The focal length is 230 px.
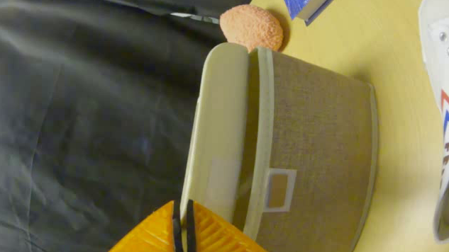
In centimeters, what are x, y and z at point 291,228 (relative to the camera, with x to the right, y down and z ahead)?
(5.7, 9.4, 16.5)

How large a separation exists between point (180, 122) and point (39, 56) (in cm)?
59.4

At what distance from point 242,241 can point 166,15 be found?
2.869 feet

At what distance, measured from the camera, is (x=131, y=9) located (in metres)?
0.71

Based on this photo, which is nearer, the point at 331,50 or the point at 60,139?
the point at 331,50

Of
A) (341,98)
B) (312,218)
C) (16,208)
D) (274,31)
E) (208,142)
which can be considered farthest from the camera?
(16,208)

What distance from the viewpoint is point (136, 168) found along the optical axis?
63.5 cm

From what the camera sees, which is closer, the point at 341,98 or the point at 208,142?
the point at 208,142

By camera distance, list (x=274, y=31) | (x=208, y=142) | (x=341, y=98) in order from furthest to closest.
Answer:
(x=274, y=31) → (x=341, y=98) → (x=208, y=142)

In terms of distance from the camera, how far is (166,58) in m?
0.72

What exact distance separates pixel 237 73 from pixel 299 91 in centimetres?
5.4

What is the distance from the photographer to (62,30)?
64.1 cm

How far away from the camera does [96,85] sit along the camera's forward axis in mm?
640

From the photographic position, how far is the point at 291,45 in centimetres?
45.1

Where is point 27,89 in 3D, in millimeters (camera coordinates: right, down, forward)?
(-669, -137, 580)

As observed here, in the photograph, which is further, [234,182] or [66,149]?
[66,149]

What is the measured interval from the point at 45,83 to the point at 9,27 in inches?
16.19

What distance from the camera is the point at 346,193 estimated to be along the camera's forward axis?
198mm

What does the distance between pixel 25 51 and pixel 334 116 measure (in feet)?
3.17

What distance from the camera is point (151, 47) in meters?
0.71

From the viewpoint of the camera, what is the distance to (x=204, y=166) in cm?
14.6

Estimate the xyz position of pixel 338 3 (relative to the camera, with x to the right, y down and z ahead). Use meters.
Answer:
(0.201, -0.224, 0.303)

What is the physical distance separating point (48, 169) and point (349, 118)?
30.61 inches
